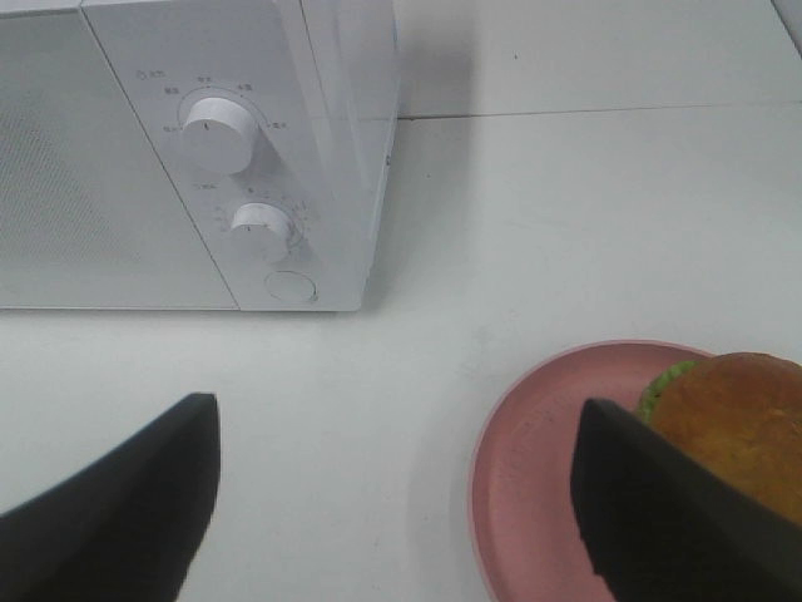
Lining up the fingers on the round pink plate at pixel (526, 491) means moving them 78 mm to the right and 177 mm down.
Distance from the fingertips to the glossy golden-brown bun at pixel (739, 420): 221 mm.
